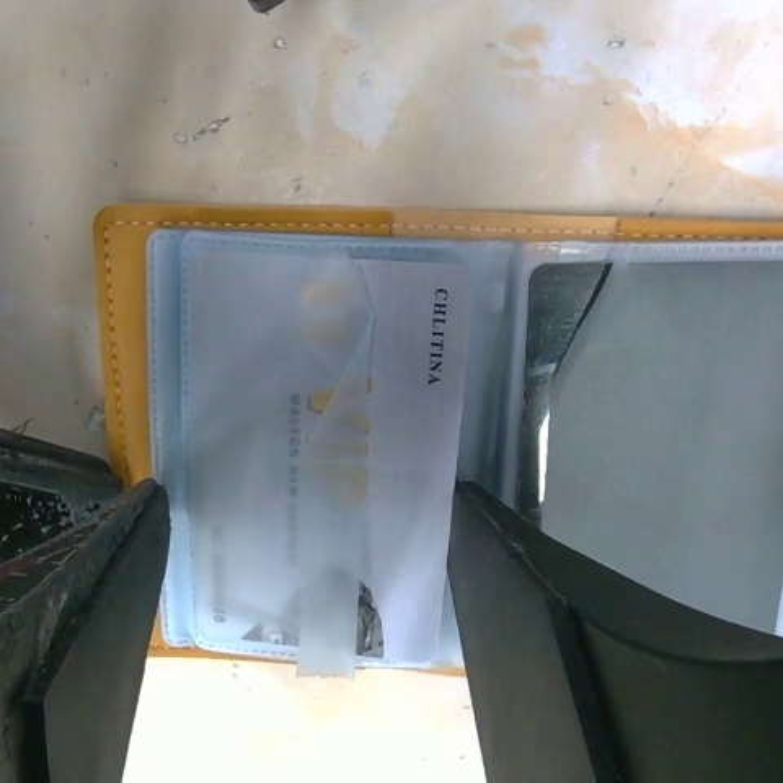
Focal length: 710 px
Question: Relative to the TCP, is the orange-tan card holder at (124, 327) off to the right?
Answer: Nope

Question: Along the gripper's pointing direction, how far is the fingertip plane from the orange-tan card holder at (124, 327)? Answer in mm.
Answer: 26 millimetres

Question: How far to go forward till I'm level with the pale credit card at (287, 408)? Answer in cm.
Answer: 0.9 centimetres

